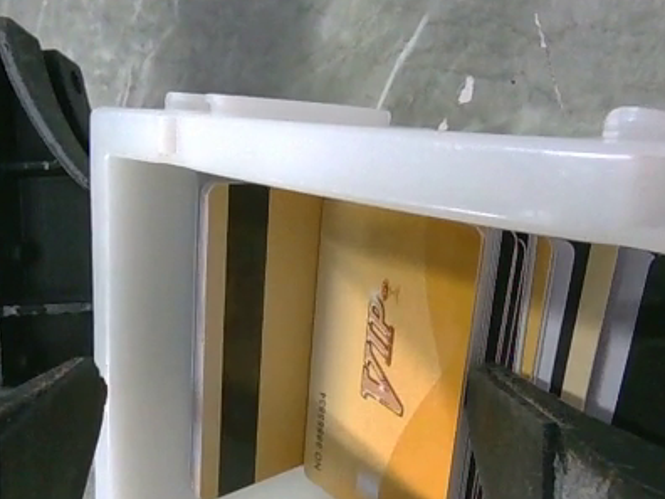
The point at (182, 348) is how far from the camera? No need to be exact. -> roughly 0.17m
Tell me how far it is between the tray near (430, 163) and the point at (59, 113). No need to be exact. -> roughly 0.13m
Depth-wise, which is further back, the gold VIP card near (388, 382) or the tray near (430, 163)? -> the gold VIP card
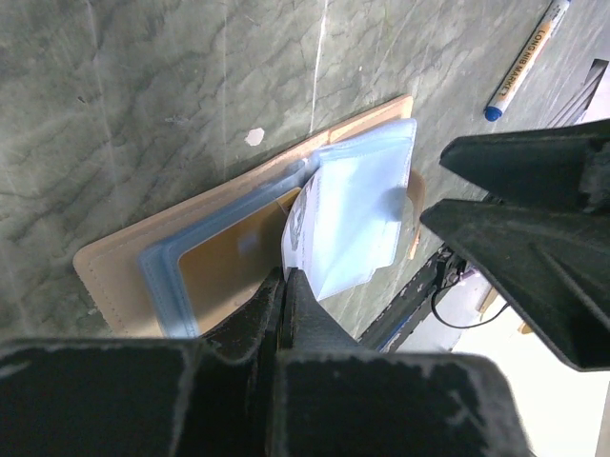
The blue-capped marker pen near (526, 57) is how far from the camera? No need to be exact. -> roughly 0.26m
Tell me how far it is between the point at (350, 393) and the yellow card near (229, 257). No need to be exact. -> roughly 0.11m
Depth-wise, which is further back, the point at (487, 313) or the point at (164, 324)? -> the point at (487, 313)
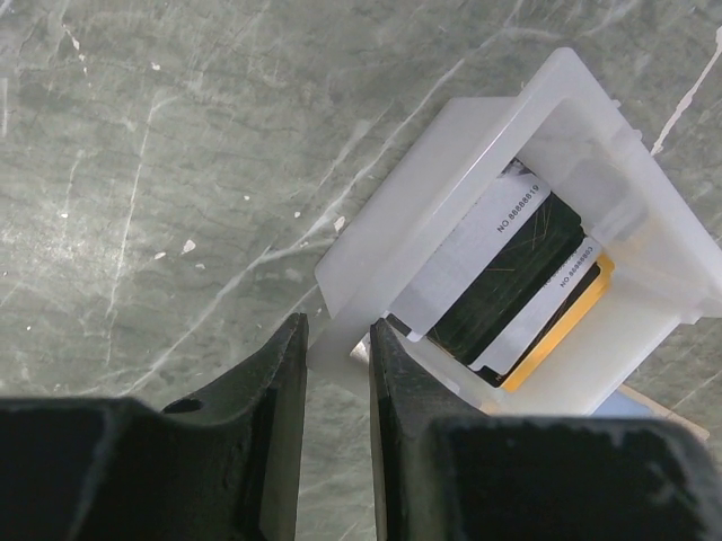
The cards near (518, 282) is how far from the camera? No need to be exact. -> roughly 0.21m
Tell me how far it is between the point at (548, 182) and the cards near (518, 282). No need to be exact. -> roughly 0.05m
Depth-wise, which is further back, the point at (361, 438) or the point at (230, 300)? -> the point at (361, 438)
